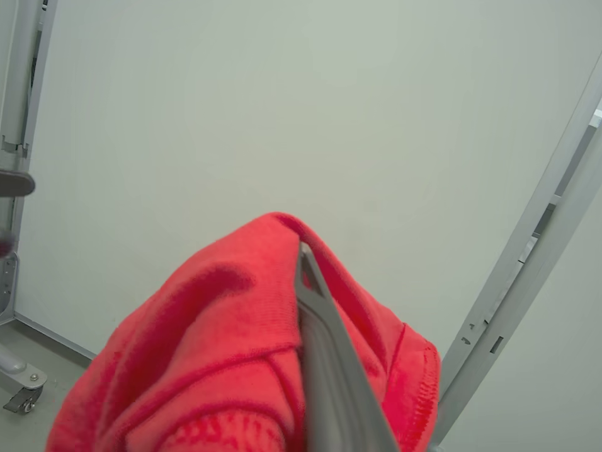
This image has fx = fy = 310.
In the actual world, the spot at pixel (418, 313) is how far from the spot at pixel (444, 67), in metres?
Roughly 0.363 metres in a straight line.
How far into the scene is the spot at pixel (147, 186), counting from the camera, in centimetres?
The spot at pixel (147, 186) sits about 57.6 centimetres away.
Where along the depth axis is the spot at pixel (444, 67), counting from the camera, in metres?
Its depth is about 0.469 metres.
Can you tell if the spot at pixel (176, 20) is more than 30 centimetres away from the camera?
Yes
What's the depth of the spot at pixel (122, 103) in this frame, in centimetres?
The depth is 56.2 centimetres.
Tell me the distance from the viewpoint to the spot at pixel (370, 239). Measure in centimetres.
I'd estimate 51.6 centimetres.
